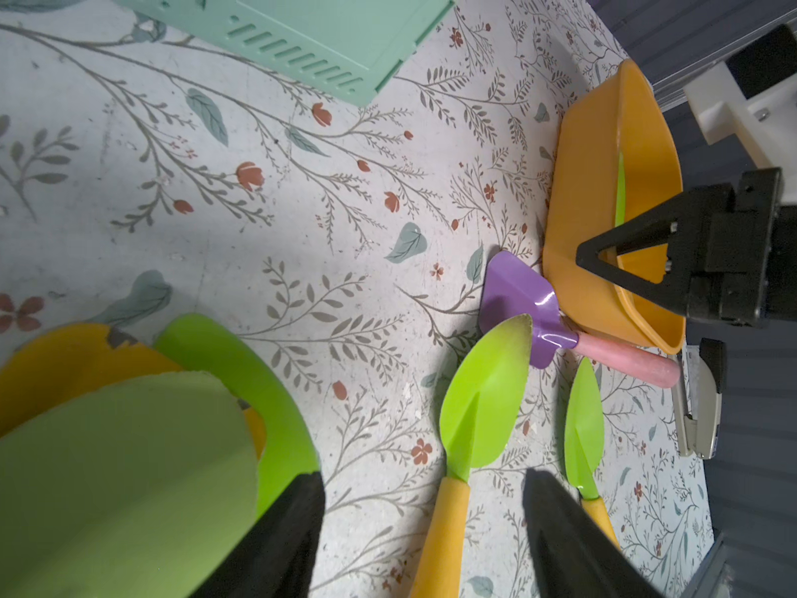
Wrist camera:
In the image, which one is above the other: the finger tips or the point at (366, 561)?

the finger tips

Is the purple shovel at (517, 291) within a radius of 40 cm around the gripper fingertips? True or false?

true

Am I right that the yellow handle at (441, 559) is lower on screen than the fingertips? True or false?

true

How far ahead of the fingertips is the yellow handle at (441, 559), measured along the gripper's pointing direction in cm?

3.1 cm

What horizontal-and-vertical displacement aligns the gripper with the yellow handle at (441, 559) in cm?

right 1.1 cm, then down 9.5 cm

